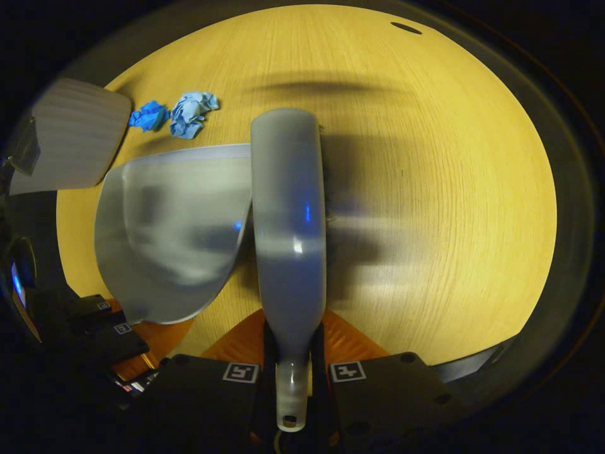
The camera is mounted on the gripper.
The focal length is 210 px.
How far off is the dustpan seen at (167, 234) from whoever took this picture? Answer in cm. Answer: 17.9cm.
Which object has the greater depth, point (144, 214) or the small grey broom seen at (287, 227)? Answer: Point (144, 214).
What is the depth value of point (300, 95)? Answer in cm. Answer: 14.5cm.
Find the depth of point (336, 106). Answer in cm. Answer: 13.9cm.
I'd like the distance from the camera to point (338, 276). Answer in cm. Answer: 15.6cm.
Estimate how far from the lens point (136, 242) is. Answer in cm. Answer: 18.8cm.
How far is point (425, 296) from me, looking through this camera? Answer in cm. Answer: 14.2cm.
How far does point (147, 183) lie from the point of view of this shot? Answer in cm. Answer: 17.6cm.
